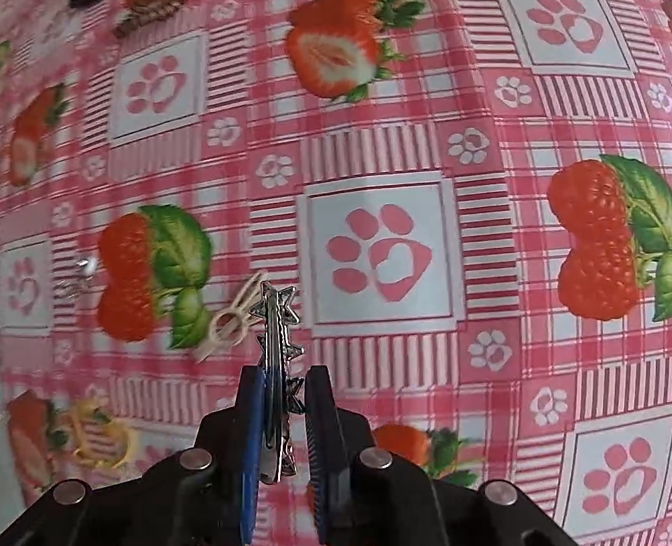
Q1. What depth does the camera see point column 506, row 109 at? Round it.
A1. approx. 18 cm

Q2. Point column 538, row 55 is how far from the camera? Round it.
A2. approx. 18 cm

Q3. Estimate the distance between the camera and point column 555, row 17. Round it.
A3. approx. 18 cm

Q4. distance point column 538, row 55 and point column 252, row 67
Round it.
A4. approx. 16 cm

Q5. How far does point column 252, row 67 lie from the point of view of this shot? Round it.
A5. approx. 21 cm

